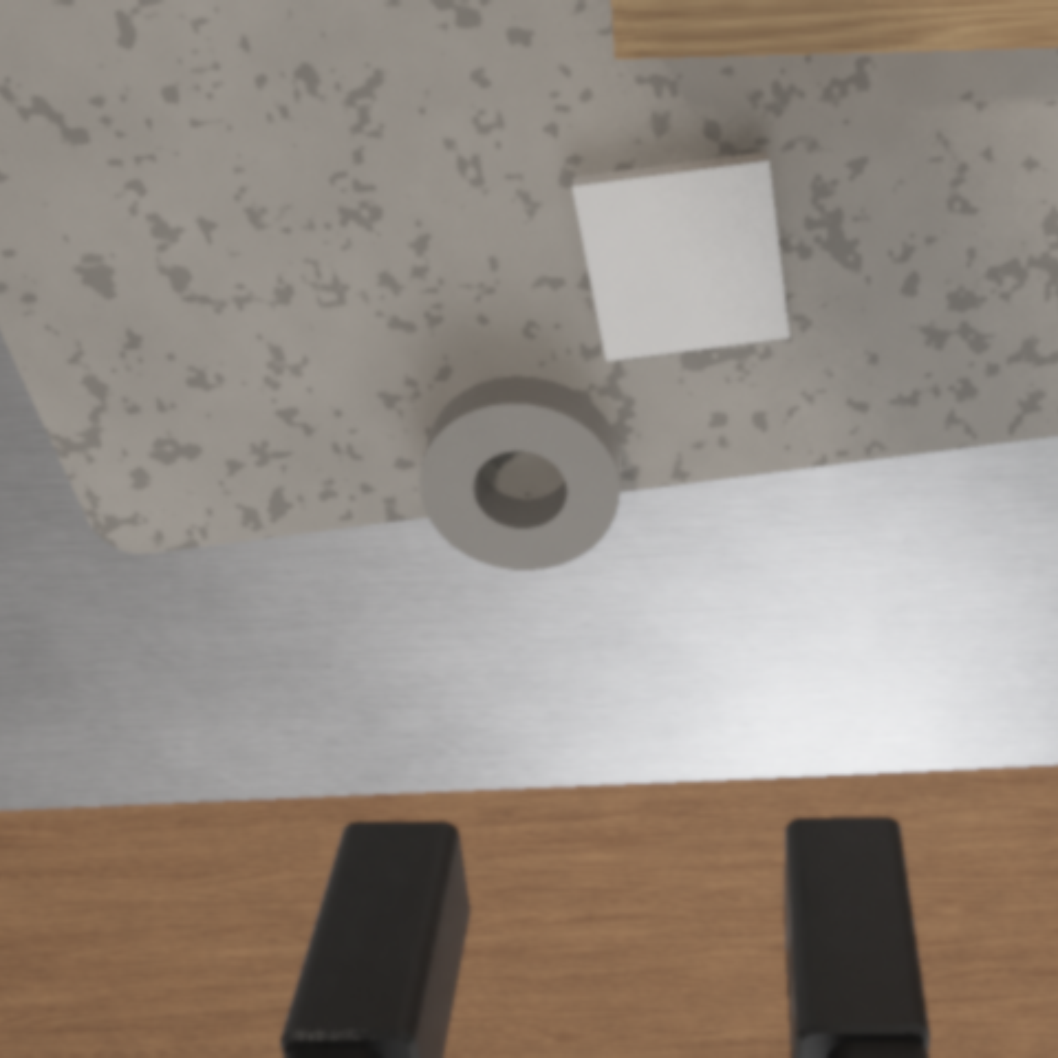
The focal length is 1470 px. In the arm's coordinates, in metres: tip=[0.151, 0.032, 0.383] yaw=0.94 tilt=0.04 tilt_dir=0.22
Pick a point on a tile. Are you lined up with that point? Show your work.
Tile: at (684, 256)
Where the gripper would land: (650, 10)
Gap right in the image ≈ 0.007 m
Gap up in the image ≈ -0.093 m
Image right, in the arm's axes = (cos(yaw), sin(yaw)) = (cos(0.94), sin(0.94)) = (0.590, 0.808)
Image up, in the arm's axes = (-sin(yaw), cos(yaw)) = (-0.808, 0.590)
Move = gap right * image right + gap up * image up = 0.007 * (0.590, 0.808) + (-0.093) * (-0.808, 0.590) = (0.079, -0.049) m
Goal = tip + move = (0.151, 0.032) + (0.079, -0.049) = (0.230, -0.017) m
Distance to move = sqrt(0.079^2 + (-0.049)^2) = 0.093 m
Lined up (within 0.02 m)? 0.093 >= 0.02, so no
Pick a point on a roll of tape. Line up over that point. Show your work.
Roll of tape: at (521, 428)
Where the gripper would land: (650, 10)
Gap right in the image ≈ -0.049 m
Gap up in the image ≈ -0.148 m
Image right, in the arm's axes = (cos(yaw), sin(yaw)) = (cos(0.94), sin(0.94)) = (0.590, 0.808)
Image up, in the arm's axes = (-sin(yaw), cos(yaw)) = (-0.808, 0.590)
Move = gap right * image right + gap up * image up = -0.049 * (0.590, 0.808) + (-0.148) * (-0.808, 0.590) = (0.091, -0.127) m
Goal = tip + move = (0.151, 0.032) + (0.091, -0.127) = (0.242, -0.095) m
Distance to move = sqrt(0.091^2 + (-0.127)^2) = 0.156 m
Lined up already (within 0.02 m)? 0.156 >= 0.02, so no
